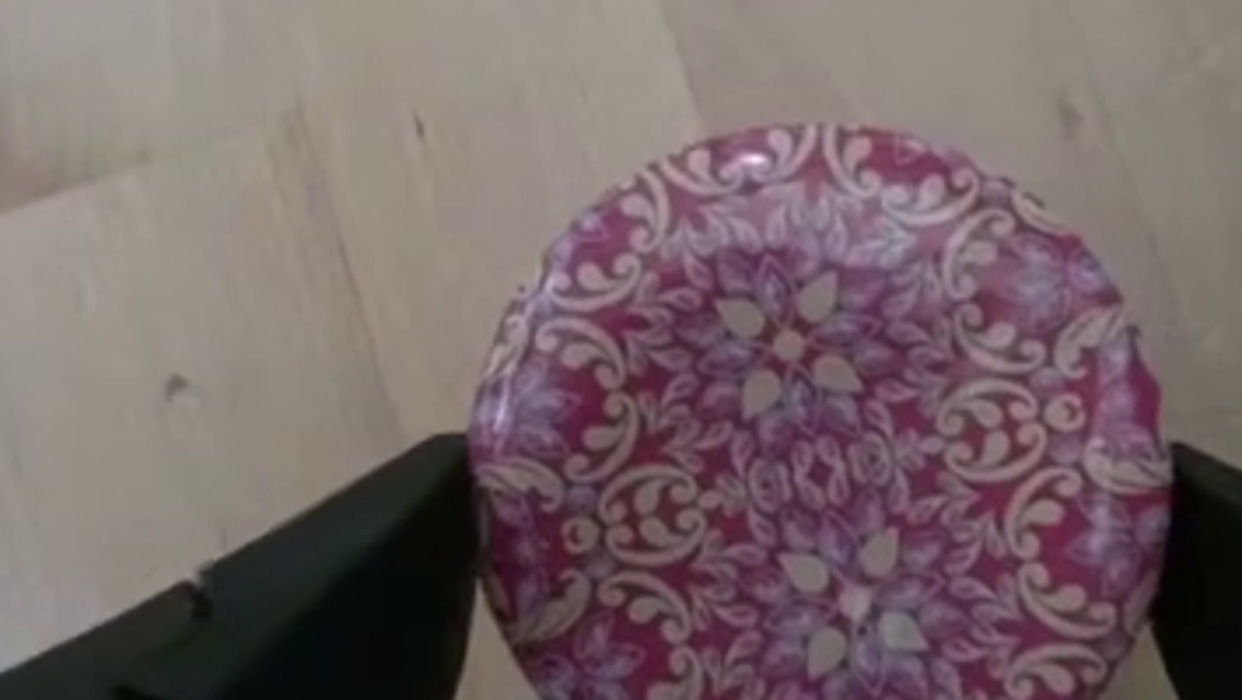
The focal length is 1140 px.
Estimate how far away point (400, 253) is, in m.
0.142
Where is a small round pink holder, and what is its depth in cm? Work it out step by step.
Pixel: (823, 460)
Edges: (484, 512), (1159, 443)
Apparent size = √((1159 − 484)² + (512 − 443)²) = 679 px
True size ≈ 5.9 cm
Distance from the camera = focal length × true size / apparent size = 1140 × 5.9 / 679 = 9.9 cm
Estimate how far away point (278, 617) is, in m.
0.069
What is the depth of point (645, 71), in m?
0.142
